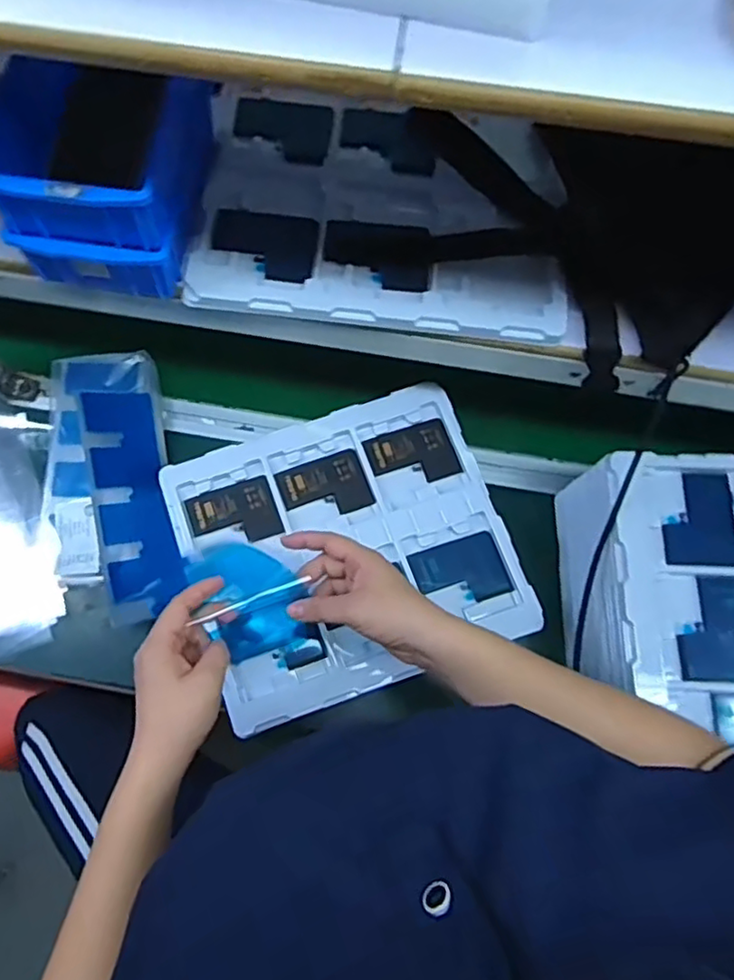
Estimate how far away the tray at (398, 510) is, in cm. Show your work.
Edges: (225, 707), (540, 602)
True size ≈ 33.9 cm
Size in the image = √((540 − 225)² + (707 − 602)²) = 332 px
Focal length ≈ 650 px
Depth = focal length × true size / size in the image = 650 × 33.9 / 332 = 66.4 cm
